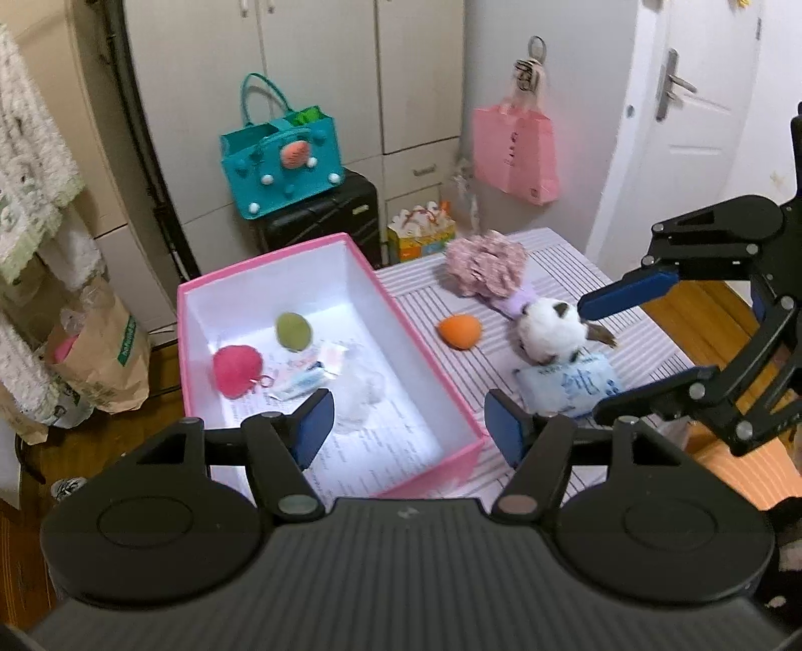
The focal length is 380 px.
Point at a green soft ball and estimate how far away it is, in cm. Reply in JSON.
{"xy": [293, 331], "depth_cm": 42.0}
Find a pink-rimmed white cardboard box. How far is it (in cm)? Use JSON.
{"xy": [419, 443], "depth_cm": 35.0}
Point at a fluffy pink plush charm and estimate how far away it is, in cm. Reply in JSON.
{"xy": [235, 364], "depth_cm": 37.3}
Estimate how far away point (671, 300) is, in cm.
141.0
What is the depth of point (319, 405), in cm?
13.5
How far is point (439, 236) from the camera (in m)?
1.41
